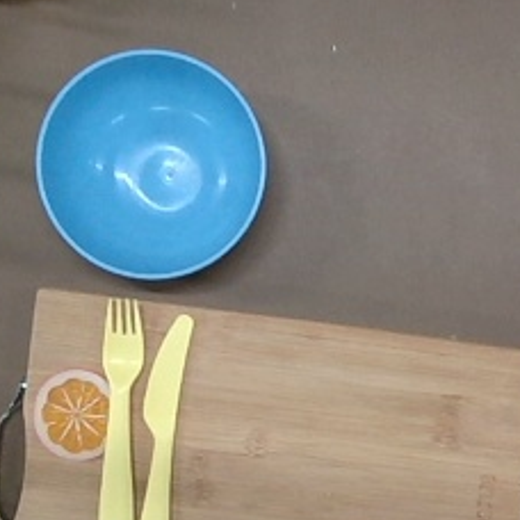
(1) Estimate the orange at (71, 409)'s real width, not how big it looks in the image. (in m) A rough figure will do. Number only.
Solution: 0.05
